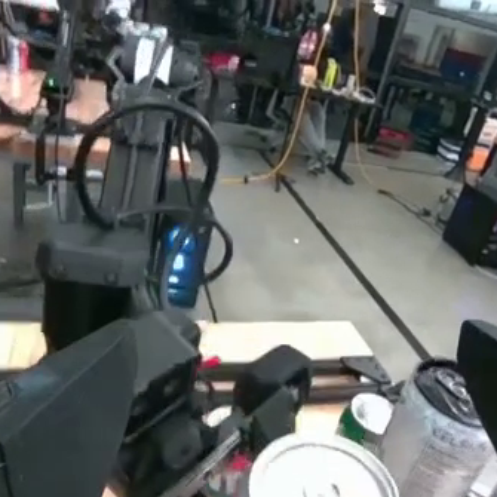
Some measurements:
**you need to point at the green Sprite can - up or down in your camera picture?
[A] down
[B] up**
[A] down

**If I wanted my jaws lined up with the green Sprite can, how far would I slide sideways?
[A] 0.089 metres to the left
[B] 0.089 metres to the right**
[B] 0.089 metres to the right

**What is the projected distance from the fingertips to the green Sprite can along the approach direction?
[A] 0.053 metres
[B] 0.171 metres
[C] 0.096 metres
[D] 0.306 metres**
[D] 0.306 metres

